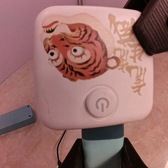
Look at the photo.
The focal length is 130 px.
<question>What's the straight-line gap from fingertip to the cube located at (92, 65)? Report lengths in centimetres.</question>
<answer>Around 6.8 centimetres, I'd say.</answer>
